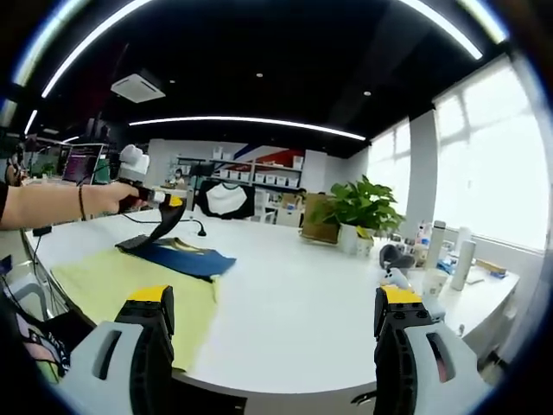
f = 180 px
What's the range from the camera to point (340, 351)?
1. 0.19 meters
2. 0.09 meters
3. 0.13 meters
1
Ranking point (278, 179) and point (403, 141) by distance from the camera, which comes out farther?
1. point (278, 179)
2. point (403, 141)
1
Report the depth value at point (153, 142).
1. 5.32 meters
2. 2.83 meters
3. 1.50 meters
1
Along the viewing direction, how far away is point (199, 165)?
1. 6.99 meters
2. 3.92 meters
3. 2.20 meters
2
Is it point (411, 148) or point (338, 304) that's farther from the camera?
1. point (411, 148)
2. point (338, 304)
1
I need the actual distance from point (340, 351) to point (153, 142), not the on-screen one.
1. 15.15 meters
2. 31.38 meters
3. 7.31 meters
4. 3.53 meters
3
